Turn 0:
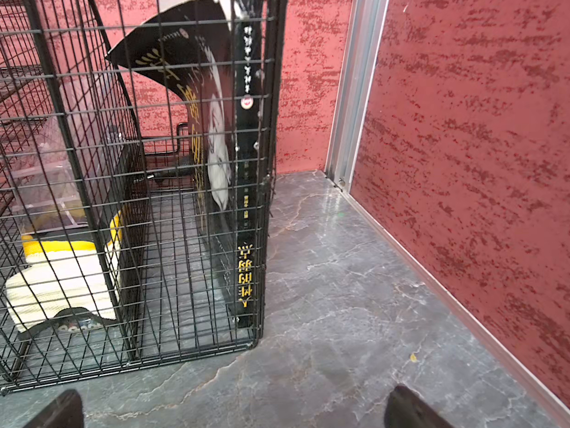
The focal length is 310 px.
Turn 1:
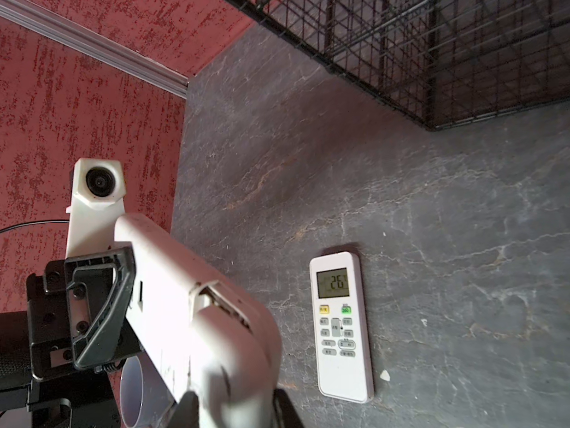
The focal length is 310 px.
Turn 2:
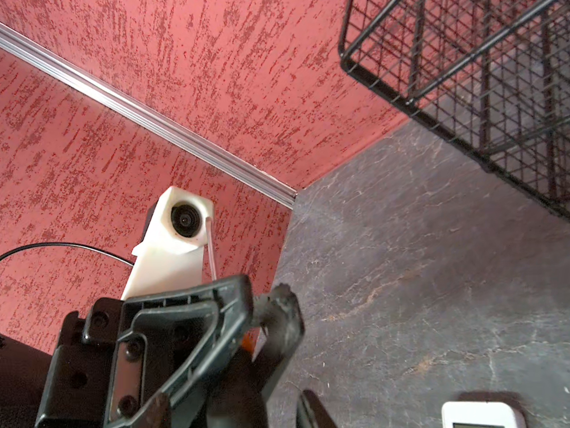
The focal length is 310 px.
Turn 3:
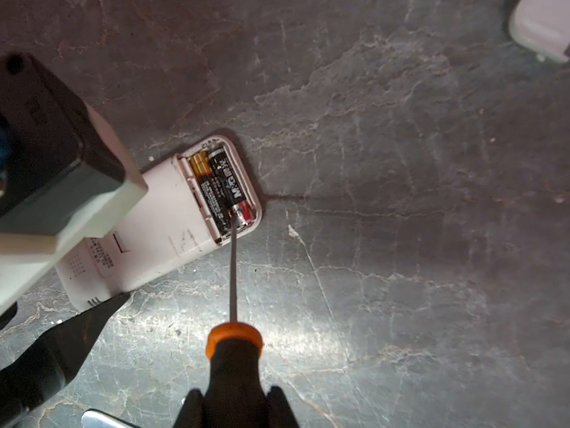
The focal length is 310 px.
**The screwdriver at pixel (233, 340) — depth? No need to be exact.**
9 cm.

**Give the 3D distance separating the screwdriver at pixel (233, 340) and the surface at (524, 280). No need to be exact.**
16 cm.

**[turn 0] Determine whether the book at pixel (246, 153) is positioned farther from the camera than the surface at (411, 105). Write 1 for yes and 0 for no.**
0

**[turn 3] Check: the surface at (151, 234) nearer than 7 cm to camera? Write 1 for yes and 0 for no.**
0

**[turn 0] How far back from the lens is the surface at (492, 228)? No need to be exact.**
33 cm.

